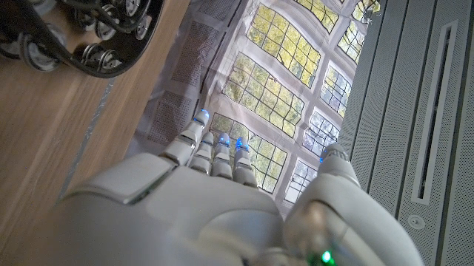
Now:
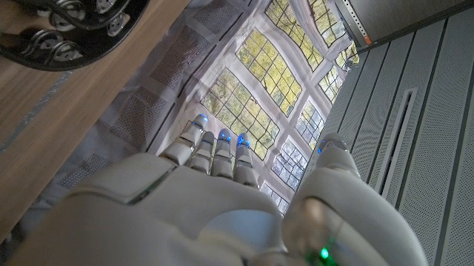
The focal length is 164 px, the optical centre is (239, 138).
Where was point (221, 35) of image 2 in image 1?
[228, 21]
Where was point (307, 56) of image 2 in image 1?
[321, 18]
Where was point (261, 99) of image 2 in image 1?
[280, 75]
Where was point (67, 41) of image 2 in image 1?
[109, 50]
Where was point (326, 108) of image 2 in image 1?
[351, 69]
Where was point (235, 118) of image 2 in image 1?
[257, 101]
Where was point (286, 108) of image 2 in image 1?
[307, 79]
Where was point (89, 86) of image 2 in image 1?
[126, 97]
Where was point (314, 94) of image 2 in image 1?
[334, 57]
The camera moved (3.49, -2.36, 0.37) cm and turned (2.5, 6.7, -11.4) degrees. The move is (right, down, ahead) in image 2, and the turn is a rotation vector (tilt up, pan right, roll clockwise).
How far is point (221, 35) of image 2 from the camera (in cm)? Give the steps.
Match in image 1: (228, 21)
Lens distortion: small, but non-square pixels can throw off triangulation
Estimated depth ~ 59.9 cm
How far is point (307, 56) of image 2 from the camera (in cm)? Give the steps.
Match in image 1: (321, 18)
Lens distortion: small, but non-square pixels can throw off triangulation
Estimated depth ~ 81.0 cm
